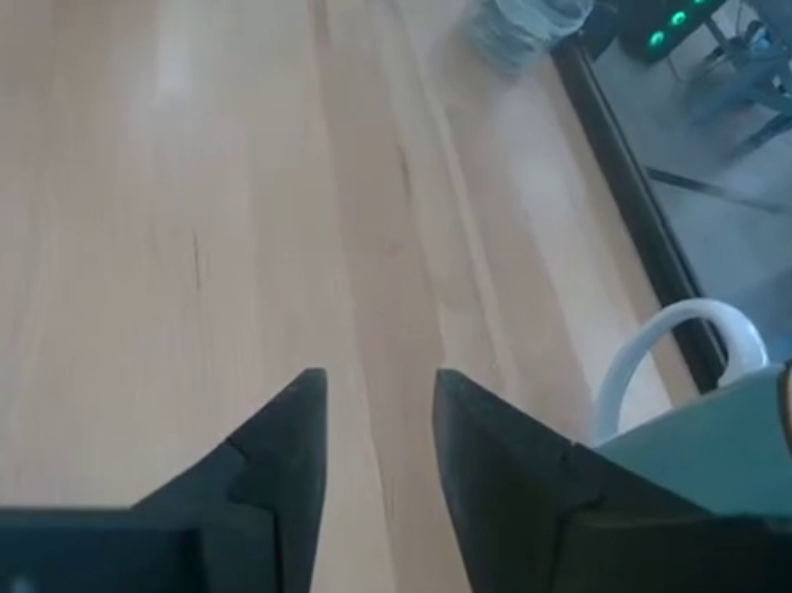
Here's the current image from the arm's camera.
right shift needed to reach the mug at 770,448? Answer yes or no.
Yes
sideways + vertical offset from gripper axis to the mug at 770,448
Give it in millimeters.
126 millimeters to the right, 44 millimeters down
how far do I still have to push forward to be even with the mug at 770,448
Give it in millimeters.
Approx. 51 millimeters
